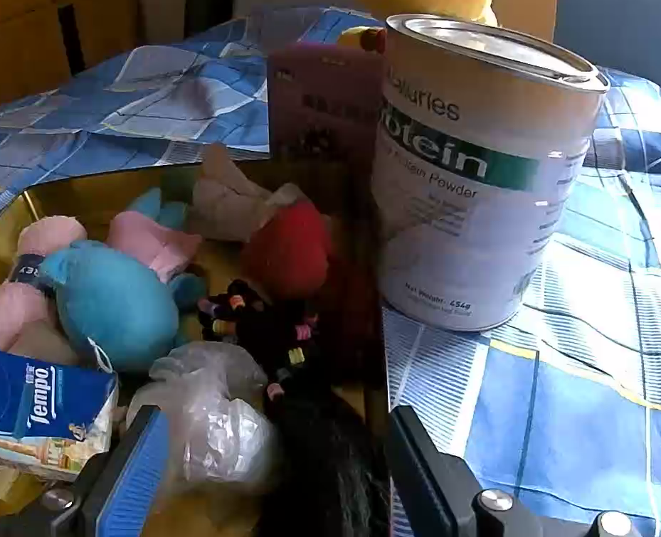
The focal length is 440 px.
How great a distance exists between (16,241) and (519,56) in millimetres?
376

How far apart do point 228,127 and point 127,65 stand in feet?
1.336

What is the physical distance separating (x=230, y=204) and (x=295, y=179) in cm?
5.5

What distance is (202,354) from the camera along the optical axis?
18.7 centimetres

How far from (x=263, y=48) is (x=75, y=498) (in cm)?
77.4

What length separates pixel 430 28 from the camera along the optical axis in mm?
209

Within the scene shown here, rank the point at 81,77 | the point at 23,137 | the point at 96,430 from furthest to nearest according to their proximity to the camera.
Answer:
the point at 81,77, the point at 23,137, the point at 96,430

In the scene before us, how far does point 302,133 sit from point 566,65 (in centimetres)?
19.7

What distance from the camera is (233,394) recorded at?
0.594 ft

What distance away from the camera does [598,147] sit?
1.670ft

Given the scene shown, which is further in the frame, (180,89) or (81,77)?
(81,77)

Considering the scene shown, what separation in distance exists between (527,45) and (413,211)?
0.422 ft

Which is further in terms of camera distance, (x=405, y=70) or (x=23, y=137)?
(x=23, y=137)

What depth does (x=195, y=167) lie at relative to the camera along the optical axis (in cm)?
30.5

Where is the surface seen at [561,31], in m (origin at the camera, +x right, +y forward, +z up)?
(0.501, 0.734, 0.501)

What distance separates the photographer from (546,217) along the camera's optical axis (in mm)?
215

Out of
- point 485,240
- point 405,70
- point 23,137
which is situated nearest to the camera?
point 405,70

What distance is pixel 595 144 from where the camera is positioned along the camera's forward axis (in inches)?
20.20

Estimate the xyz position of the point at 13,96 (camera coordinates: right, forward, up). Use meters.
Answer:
(-0.803, 0.852, 0.471)

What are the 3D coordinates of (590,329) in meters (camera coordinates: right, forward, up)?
(0.189, 0.272, -0.040)

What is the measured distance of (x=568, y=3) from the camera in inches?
27.61

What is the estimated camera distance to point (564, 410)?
0.222 metres
